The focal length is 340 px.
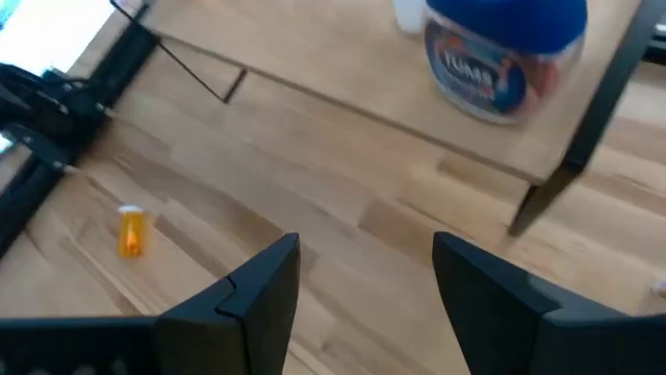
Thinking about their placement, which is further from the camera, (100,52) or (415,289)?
(100,52)

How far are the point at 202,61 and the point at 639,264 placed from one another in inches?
22.65

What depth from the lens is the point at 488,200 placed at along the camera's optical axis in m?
0.328

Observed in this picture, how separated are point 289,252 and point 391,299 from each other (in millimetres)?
262

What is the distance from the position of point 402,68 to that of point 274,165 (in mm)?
228

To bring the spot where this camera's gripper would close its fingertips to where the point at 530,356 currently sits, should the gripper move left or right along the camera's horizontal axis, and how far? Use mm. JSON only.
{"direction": "right", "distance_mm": 25}

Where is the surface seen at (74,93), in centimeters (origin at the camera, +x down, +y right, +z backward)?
(-14.9, -42.0, -52.9)

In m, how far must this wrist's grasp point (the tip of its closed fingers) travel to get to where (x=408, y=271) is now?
0.236

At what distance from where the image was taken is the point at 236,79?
0.478 meters

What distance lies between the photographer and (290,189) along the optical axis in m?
0.397

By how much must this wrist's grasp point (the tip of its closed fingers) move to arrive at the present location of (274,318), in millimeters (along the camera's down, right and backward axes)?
(11, -25, 34)

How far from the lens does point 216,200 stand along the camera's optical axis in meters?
0.423

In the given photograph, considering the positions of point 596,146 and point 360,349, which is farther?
point 360,349

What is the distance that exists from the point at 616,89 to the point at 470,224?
193 millimetres

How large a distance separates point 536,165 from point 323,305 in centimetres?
24.1

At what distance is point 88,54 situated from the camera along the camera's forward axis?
24.18 inches

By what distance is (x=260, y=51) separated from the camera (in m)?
0.276

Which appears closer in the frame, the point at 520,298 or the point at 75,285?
the point at 520,298

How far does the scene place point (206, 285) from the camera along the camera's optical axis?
0.388 m

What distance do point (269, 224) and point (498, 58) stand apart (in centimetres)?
30.5

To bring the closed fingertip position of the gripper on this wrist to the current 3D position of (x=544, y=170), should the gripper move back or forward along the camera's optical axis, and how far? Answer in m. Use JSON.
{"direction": "forward", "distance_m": 0.072}

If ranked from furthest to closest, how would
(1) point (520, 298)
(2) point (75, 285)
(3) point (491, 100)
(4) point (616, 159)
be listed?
(2) point (75, 285) → (4) point (616, 159) → (3) point (491, 100) → (1) point (520, 298)

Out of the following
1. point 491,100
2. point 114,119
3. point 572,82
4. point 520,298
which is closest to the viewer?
point 520,298

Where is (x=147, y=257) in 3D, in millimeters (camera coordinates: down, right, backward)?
(90, -245, -426)

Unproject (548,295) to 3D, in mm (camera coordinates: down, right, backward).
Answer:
(21, 41, -65)

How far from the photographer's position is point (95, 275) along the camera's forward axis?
0.443 meters

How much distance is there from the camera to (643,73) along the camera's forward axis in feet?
1.055
